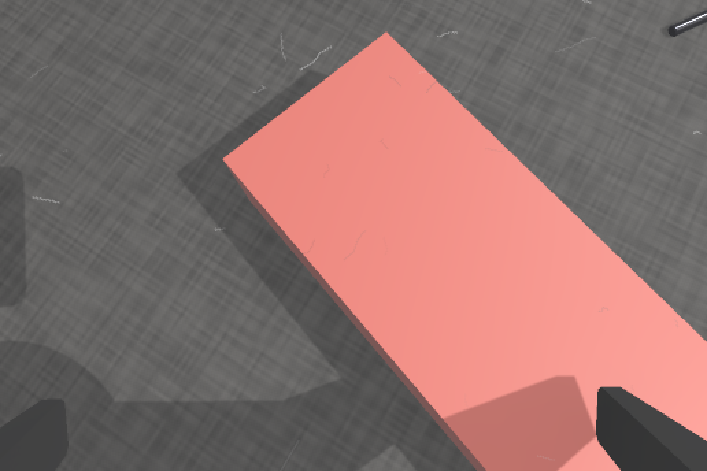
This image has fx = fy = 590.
How long is a straight line from the fingertips to pixel [507, 271]?
a) 0.031 m
b) 0.052 m
c) 0.018 m
d) 0.011 m
b
Quick one: fingertip distance to pixel [295, 414]?
a) 0.023 m
b) 0.048 m
c) 0.016 m
d) 0.033 m
b
How far from the tips of my gripper is the block near [478, 288]?
a) 0.119 m
b) 0.027 m
c) 0.044 m
d) 0.073 m
c
